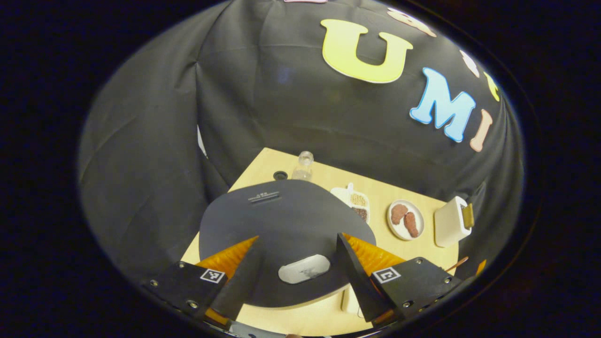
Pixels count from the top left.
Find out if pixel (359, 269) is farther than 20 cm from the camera No
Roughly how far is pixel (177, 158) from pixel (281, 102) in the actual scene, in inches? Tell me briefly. distance from pixel (177, 158) to pixel (281, 102) is roughly 23.7 in
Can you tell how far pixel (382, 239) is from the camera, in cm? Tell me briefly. Relative to the camera, pixel (382, 239) sits at a depth of 43.4 cm.
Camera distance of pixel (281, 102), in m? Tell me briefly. The z-distance from the camera to pixel (281, 102) is 0.552 m.
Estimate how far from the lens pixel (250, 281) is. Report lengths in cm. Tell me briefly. In this image, the depth of pixel (250, 281) is roughly 8.1 cm.
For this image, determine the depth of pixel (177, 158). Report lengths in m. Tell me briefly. In this image, the depth of pixel (177, 158) is roughly 0.569 m.
